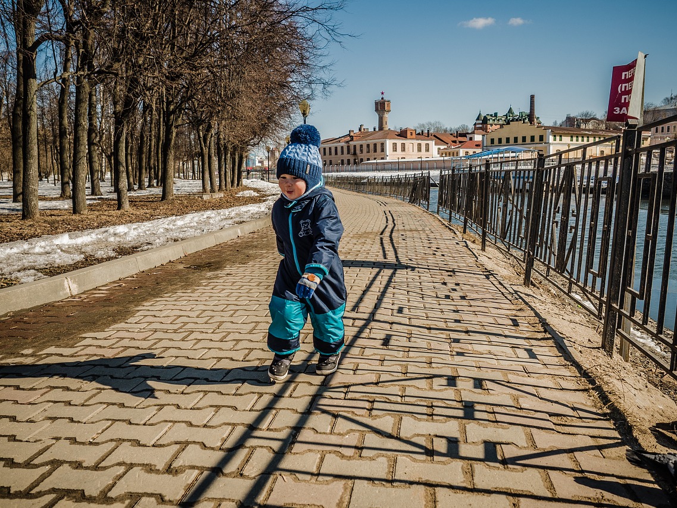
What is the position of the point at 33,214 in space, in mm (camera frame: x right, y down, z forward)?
(-7380, -952, 11558)

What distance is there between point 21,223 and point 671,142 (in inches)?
482

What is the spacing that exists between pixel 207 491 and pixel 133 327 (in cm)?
280

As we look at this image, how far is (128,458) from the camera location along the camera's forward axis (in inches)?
95.4

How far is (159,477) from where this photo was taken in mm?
2271

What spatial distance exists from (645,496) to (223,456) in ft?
6.55

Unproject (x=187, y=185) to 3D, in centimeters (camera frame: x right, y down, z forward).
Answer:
(-1149, -521, 3596)

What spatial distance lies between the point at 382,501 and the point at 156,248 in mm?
6728

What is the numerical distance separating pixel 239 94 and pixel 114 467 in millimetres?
13760

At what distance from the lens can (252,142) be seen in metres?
39.0

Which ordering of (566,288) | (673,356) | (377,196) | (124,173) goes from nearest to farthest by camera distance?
(673,356)
(566,288)
(124,173)
(377,196)

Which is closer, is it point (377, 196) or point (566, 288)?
point (566, 288)

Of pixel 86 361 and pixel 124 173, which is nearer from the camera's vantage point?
pixel 86 361

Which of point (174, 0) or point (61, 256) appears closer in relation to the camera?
point (61, 256)

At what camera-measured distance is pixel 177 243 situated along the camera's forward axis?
8.47m

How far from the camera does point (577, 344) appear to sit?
3.93 m

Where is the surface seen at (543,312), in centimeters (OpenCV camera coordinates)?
(218, 62, 490)

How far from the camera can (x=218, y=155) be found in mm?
28719

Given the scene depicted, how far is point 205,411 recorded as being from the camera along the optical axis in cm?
287

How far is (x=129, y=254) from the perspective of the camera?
7855mm

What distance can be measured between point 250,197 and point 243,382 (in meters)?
21.6

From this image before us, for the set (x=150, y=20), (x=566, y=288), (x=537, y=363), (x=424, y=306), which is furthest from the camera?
(x=150, y=20)

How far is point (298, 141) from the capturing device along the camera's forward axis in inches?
133
